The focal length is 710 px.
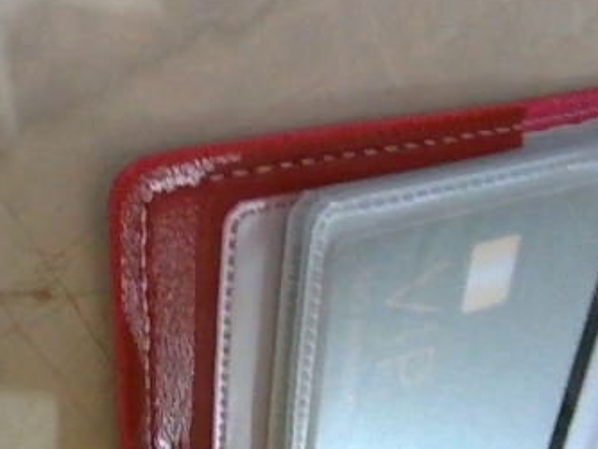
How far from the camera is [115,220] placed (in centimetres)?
7.7

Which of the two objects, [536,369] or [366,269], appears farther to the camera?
[536,369]

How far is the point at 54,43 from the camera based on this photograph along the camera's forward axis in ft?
0.221

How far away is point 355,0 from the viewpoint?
8.4 centimetres

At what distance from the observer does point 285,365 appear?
0.309 ft

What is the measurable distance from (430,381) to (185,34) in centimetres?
6.3

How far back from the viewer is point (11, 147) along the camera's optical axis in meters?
0.069

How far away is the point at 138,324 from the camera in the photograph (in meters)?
0.083

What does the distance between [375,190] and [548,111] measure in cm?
3.2

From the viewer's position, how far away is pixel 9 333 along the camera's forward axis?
77mm

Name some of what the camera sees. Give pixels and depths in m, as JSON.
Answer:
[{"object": "grey credit card", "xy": [464, 356], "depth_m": 0.110}]

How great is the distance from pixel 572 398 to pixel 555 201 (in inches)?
1.68

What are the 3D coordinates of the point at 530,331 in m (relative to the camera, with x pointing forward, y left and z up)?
(0.117, -0.036, -0.017)

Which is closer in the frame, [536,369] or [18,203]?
[18,203]

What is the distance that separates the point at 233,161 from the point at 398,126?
0.023 m

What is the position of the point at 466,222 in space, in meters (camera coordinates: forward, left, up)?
(0.100, -0.022, 0.000)

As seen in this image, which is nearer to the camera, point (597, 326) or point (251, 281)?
point (251, 281)

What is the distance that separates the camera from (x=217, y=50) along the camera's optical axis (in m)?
0.077
